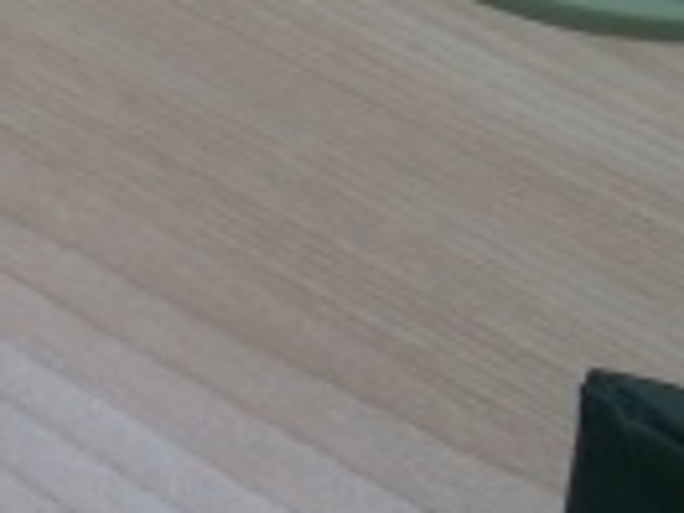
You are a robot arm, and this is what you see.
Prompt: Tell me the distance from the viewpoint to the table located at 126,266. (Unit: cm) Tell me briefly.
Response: The estimated depth of the table located at 126,266 from the camera is 19.4 cm.

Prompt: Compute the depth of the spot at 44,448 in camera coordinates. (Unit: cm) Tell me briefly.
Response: From the viewpoint of this photo, the spot at 44,448 is 17.1 cm away.

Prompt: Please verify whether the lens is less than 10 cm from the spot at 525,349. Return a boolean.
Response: false

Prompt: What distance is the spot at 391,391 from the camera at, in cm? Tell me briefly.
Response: Measured from the camera, the spot at 391,391 is 17.9 cm away.

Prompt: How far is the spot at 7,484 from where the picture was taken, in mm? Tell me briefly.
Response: Relative to the camera, the spot at 7,484 sits at a depth of 167 mm.

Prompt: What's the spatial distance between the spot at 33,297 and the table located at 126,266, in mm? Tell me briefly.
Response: Going straight from the spot at 33,297 to the table located at 126,266 covers 17 mm.

